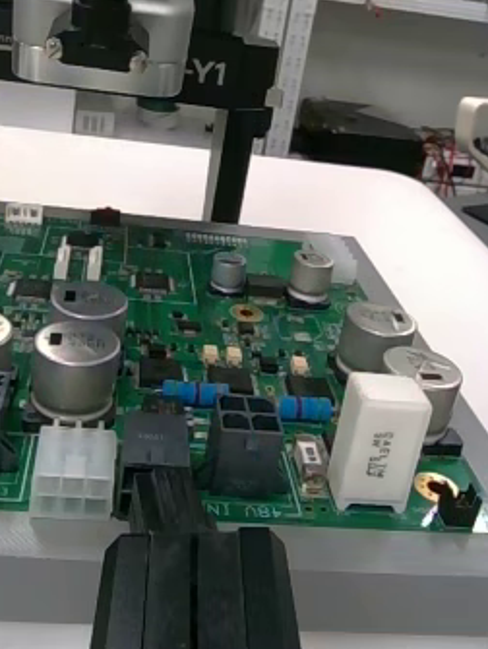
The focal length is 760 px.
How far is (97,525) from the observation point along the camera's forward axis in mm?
142

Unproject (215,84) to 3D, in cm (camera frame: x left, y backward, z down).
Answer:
(0.9, -22.8, -7.5)

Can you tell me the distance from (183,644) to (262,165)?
78.9cm

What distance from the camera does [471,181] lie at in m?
2.795

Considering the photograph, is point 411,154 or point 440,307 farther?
point 411,154

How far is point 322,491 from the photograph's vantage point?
163 millimetres

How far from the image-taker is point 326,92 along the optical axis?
2776mm

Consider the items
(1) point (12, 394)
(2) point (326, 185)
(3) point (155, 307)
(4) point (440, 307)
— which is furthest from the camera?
(2) point (326, 185)

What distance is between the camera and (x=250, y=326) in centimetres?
21.6

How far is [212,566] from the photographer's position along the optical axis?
0.111 m

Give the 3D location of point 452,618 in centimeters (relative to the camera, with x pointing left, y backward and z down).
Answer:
(-3.9, -15.2, 5.4)

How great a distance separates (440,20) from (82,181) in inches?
93.74

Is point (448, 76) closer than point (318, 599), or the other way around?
point (318, 599)

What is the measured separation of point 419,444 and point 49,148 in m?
0.704

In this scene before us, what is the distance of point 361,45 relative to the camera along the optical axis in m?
2.699

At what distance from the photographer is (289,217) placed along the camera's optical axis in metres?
0.720

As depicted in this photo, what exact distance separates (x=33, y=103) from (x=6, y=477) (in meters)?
2.508

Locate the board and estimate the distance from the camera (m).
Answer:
[144, 310], 0.217 m
